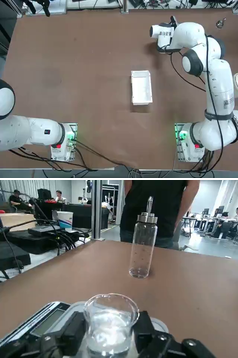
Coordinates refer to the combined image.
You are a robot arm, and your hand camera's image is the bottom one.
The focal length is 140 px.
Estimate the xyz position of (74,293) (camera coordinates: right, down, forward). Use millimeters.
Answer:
(-99, 51, 311)

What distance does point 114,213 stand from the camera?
5.64 m

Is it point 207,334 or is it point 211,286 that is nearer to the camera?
point 207,334

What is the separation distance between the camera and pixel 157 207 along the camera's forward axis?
0.85m

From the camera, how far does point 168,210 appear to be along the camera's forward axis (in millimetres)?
858

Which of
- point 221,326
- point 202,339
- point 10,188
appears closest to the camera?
point 202,339

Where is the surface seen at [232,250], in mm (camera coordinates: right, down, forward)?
(3321, -592, 4222)

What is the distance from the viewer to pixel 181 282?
0.41m

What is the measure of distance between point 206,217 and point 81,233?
263.38 inches

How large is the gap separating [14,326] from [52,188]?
6501 millimetres

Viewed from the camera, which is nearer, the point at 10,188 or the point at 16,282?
the point at 16,282

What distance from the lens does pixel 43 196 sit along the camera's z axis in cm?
543.7

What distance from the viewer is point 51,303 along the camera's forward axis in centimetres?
24.6

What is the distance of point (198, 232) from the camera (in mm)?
6235

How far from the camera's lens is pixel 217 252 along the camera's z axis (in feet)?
12.68

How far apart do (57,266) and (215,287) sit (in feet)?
1.51

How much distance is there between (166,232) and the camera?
90.3 cm

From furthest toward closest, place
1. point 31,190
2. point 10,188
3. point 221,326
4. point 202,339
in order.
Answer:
point 31,190
point 10,188
point 221,326
point 202,339

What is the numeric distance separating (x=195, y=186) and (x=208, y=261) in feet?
1.69

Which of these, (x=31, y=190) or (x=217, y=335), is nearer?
(x=217, y=335)

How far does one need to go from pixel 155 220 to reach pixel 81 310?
27.5 centimetres

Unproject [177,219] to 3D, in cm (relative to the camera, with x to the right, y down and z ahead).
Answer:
(36.9, -33.3, 93.0)

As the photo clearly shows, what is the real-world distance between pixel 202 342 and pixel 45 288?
32.2cm
